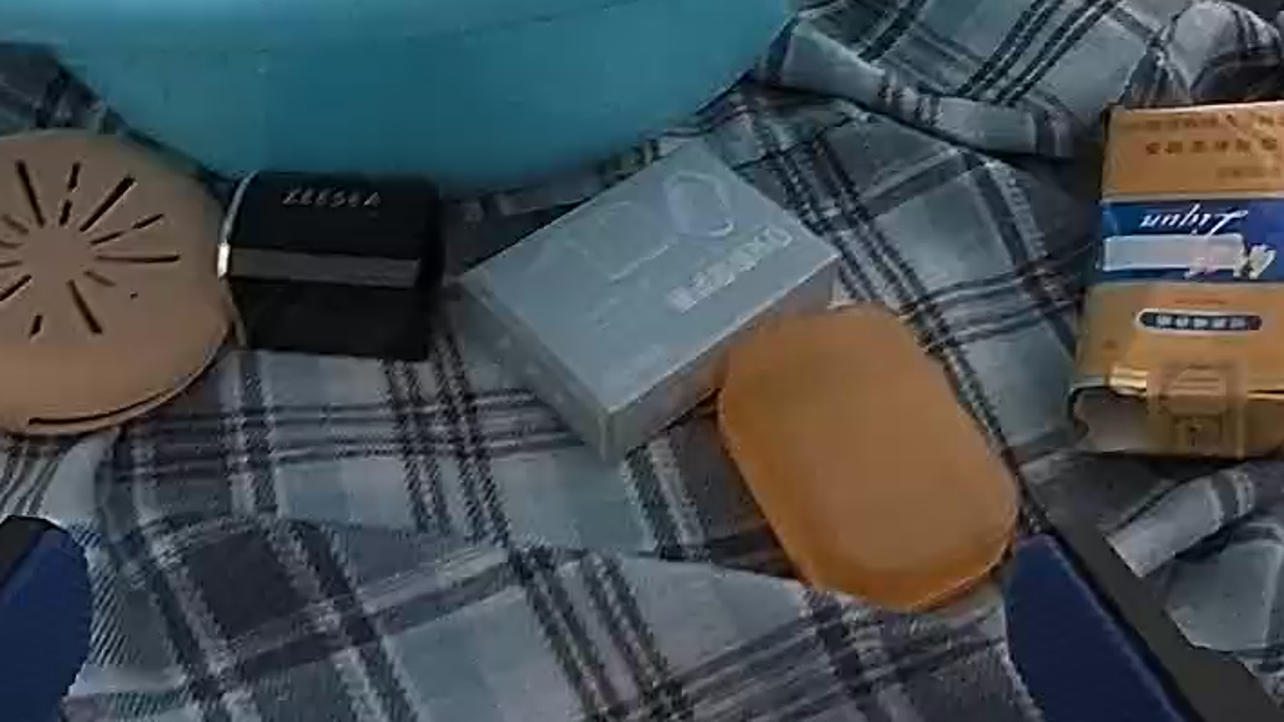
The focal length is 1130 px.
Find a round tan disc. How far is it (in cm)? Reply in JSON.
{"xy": [55, 280], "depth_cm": 21.3}
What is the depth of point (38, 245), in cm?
21.6
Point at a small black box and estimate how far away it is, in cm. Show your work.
Position in the image: (336, 262)
Edges: (224, 260), (441, 274)
Apparent size = sqrt((441 - 224)^2 + (274 - 260)^2) = 217 px
Real size: about 4.4 cm
Distance from the camera = focal length * real size / apparent size = 1130 * 4.4 / 217 = 22.9 cm
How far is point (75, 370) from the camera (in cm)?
20.4
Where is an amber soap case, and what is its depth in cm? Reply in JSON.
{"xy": [865, 461], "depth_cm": 18.3}
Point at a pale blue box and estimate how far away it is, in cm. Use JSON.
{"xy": [648, 289], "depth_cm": 21.1}
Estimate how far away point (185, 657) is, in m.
0.173
